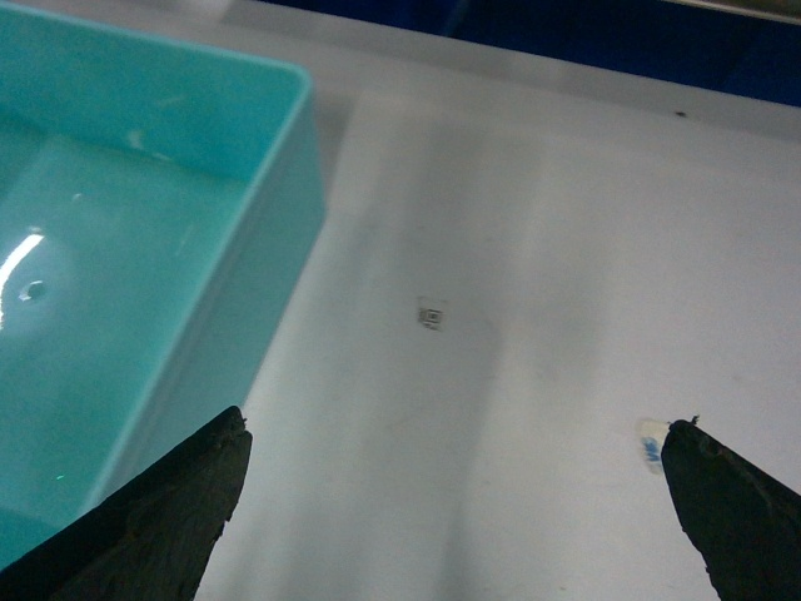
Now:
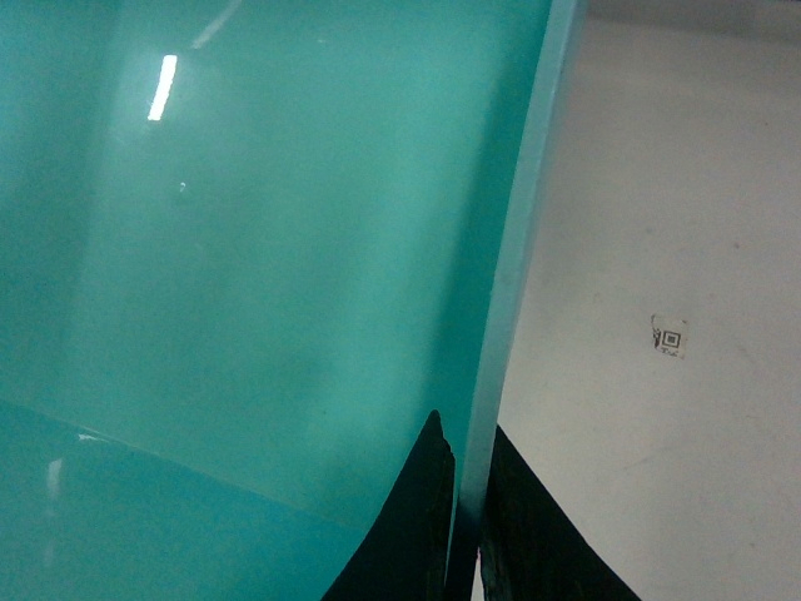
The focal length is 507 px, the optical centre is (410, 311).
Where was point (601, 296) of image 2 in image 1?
[376, 283]
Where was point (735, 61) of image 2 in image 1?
[489, 97]
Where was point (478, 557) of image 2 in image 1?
on the gripper
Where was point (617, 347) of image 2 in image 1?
[388, 325]
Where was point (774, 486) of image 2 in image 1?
[507, 429]
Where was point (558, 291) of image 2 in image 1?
[340, 280]
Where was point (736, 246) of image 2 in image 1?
[486, 239]
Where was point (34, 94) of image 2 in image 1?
out of view
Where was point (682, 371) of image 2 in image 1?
[440, 341]
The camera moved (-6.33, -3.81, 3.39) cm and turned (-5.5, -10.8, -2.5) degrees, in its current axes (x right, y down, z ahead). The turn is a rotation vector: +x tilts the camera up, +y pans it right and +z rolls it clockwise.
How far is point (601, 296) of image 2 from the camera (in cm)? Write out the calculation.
Same point in image 1: (376, 283)
Lens distortion: small
Without the rotation = (376, 283) rotated by (5.5, 10.8, 2.5) degrees = (474, 234)
Shift in x = 474 - 601 = -127 px
Pixels from centre = 474 - 410 = 64 px
Depth = (focal length * move right - pixels from centre * move ahead) / shift = (507 * (-6.33) - 64 * 3.39) / (-127) = (-3209.31 - 216.96) / (-127) = -3426.27 / (-127) = 27.0 cm
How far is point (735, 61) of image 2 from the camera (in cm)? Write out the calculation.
Same point in image 1: (489, 97)
Lens distortion: small
Without the rotation = (489, 97) rotated by (5.5, 10.8, 2.5) degrees = (609, 30)
Shift in x = 609 - 735 = -126 px
Pixels from centre = 609 - 410 = 199 px
Depth = (focal length * move right - pixels from centre * move ahead) / shift = (507 * (-6.33) - 199 * 3.39) / (-126) = (-3209.31 - 674.61) / (-126) = -3883.92 / (-126) = 30.8 cm
